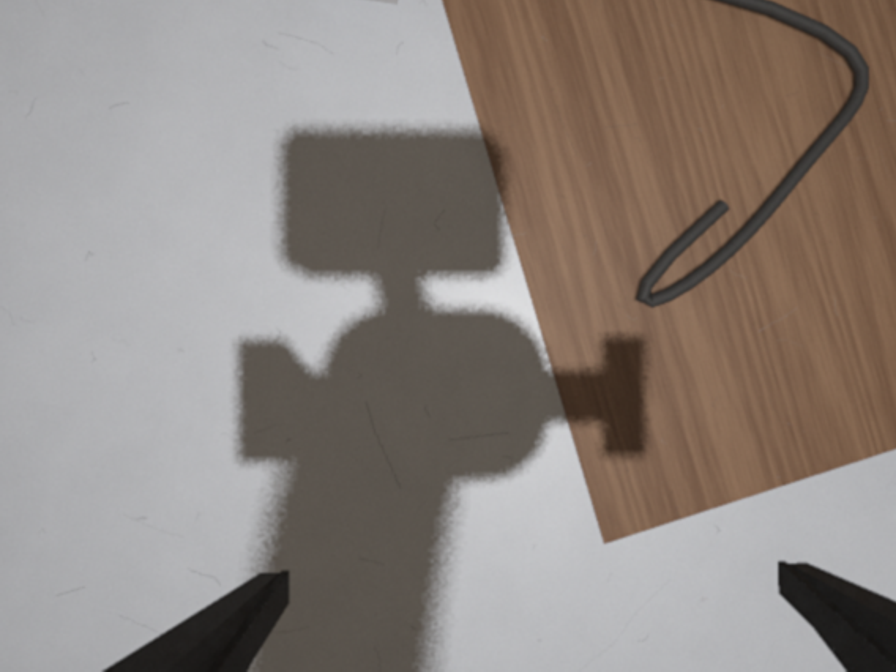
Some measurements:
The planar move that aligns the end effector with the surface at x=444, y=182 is 2.7 centimetres left and 10.2 centimetres up.
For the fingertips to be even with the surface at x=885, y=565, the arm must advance 14.9 centimetres.
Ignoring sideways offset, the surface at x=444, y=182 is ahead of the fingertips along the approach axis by 14.4 centimetres.
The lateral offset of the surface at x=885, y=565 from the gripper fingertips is 16.6 centimetres right.
